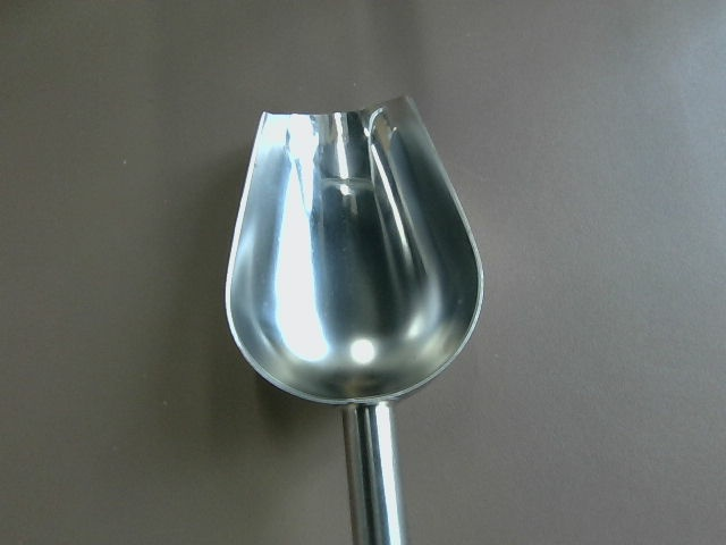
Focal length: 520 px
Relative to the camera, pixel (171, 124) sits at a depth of 10.4 inches.
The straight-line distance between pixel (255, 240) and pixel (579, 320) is 5.6 inches.
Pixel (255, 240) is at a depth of 8.4 inches.
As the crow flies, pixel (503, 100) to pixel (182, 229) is 6.6 inches.
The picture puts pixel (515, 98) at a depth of 10.1 inches.
